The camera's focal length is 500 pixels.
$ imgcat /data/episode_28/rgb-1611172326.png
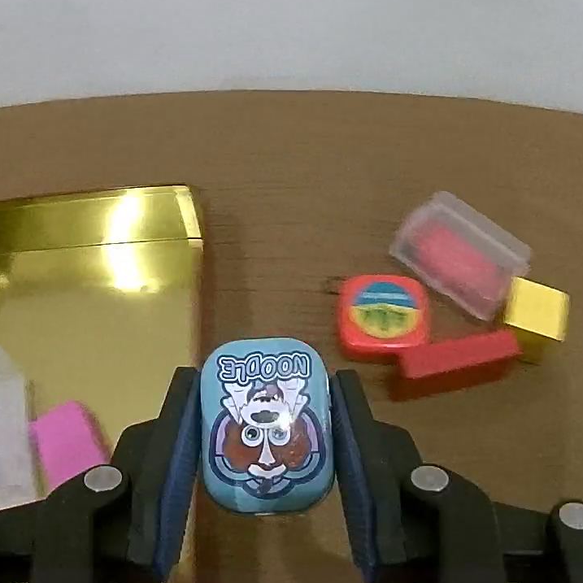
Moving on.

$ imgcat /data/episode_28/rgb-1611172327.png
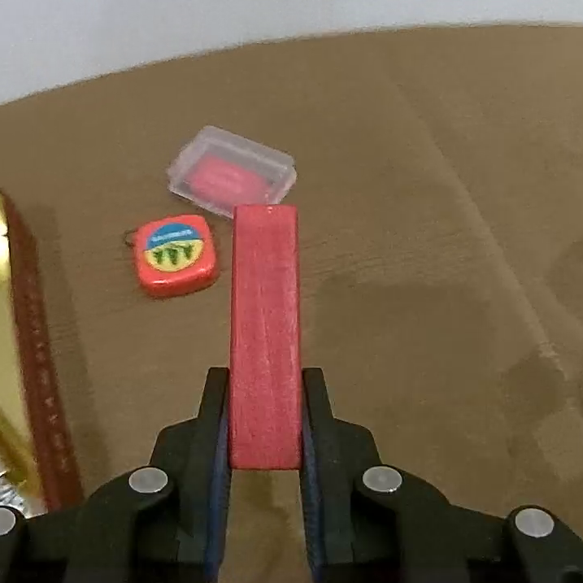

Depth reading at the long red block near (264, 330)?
11.0 cm.
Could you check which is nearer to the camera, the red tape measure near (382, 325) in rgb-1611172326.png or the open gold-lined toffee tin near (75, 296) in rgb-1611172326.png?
The red tape measure.
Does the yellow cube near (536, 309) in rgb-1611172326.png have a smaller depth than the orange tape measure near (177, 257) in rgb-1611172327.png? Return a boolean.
True
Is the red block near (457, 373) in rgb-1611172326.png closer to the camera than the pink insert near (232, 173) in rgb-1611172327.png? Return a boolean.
True
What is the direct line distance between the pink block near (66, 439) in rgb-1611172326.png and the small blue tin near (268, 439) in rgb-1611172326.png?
15.9 cm.
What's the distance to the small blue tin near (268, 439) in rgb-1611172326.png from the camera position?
9.8 cm.
